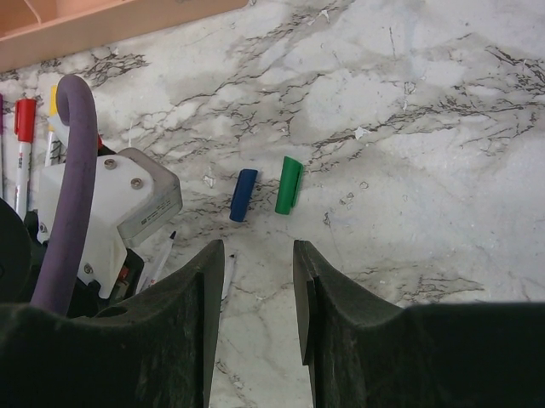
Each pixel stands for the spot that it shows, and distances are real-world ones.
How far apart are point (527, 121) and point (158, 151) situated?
0.875ft

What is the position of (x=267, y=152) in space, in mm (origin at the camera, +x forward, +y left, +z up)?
(255, 5, 40)

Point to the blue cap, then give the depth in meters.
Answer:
[243, 195], 0.252 meters

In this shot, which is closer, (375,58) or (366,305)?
(366,305)

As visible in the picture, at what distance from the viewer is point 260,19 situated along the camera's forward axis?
0.833ft

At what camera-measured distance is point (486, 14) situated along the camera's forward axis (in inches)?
8.28

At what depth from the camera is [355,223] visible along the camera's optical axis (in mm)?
238

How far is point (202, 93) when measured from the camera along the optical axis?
27.0cm

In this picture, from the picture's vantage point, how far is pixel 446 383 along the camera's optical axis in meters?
0.030

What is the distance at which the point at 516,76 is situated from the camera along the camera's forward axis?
0.207 meters

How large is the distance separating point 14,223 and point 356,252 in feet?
0.642

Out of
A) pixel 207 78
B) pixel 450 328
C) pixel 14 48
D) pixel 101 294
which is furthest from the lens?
pixel 14 48

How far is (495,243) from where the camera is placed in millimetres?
213

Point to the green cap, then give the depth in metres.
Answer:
(289, 184), 0.242 metres

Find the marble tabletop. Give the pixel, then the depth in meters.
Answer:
[426, 128], 0.223 meters

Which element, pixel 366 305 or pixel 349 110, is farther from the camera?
pixel 349 110

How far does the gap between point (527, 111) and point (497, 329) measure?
0.230 m

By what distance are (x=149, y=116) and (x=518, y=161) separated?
27.5cm

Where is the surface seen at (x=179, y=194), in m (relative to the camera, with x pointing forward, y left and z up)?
(0.181, 0.051, 0.006)

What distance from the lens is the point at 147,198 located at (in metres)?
0.163
